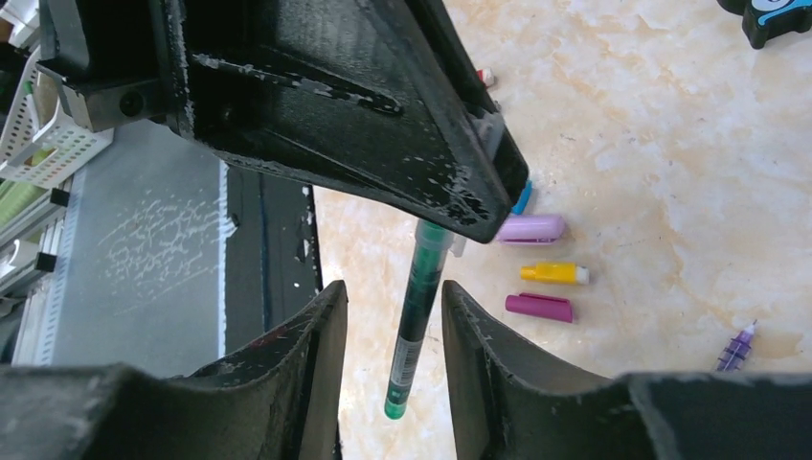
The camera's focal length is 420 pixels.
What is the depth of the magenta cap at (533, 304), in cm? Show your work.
Physical size: about 4.1 cm
Endpoints: (506, 300), (573, 311)
Size in pixels = sqrt((573 - 506)^2 + (311 - 300)^2) = 68 px
Depth = focal length * physical size / size in pixels = 420 * 4.1 / 68 = 25.3 cm
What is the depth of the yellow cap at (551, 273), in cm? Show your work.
Physical size: about 4.2 cm
Endpoints: (520, 273), (589, 273)
Size in pixels = 589 - 520 = 69 px
Depth = focal length * physical size / size in pixels = 420 * 4.2 / 69 = 25.6 cm
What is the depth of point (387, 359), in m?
0.31
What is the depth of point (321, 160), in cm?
10.3
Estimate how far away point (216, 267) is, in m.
0.44
